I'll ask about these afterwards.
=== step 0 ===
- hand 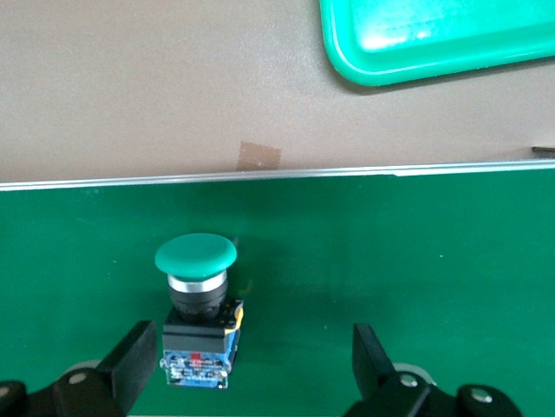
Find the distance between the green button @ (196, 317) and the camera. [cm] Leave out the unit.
16.5
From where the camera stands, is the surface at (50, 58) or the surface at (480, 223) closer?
surface at (480, 223)
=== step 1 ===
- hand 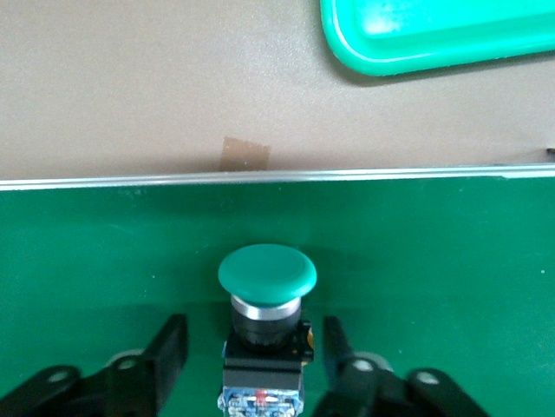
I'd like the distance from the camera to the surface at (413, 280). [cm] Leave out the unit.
15.4
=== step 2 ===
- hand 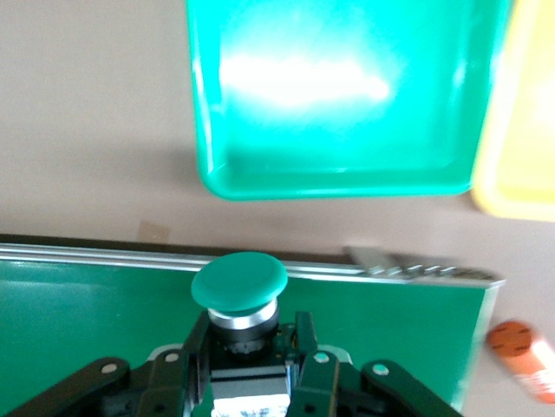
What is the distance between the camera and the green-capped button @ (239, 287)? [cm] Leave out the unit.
12.8
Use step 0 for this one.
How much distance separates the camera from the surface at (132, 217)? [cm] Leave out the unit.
18.2
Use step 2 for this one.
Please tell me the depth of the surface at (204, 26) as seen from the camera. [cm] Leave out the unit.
26.1
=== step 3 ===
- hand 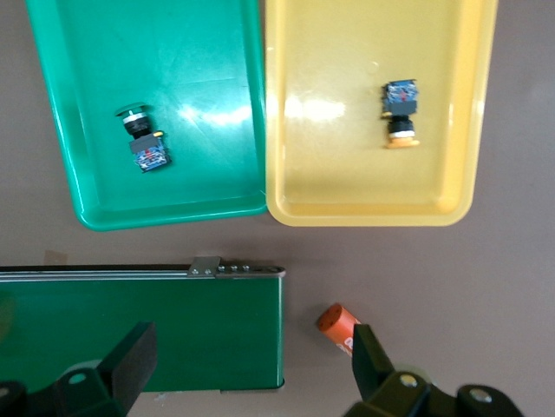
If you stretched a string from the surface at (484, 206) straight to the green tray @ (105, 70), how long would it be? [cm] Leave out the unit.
52.3
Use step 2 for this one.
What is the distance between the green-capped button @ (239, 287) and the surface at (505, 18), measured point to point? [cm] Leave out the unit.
29.6
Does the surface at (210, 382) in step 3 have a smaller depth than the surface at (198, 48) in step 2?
no
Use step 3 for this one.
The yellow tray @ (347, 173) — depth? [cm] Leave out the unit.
44.2
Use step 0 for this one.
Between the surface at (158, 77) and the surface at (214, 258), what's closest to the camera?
surface at (214, 258)
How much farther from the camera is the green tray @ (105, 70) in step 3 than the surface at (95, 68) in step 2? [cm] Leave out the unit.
12.1
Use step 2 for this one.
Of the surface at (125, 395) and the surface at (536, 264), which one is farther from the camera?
surface at (536, 264)
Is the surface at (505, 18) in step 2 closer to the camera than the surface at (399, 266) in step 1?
no
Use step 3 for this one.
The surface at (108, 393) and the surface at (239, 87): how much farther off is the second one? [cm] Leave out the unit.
30.6
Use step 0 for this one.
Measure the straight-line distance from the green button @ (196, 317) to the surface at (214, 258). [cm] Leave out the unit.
3.1
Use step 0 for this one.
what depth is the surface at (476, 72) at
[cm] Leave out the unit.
21.5
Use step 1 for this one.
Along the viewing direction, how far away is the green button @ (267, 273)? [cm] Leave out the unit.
13.0
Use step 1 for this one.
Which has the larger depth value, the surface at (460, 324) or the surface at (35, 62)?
surface at (35, 62)
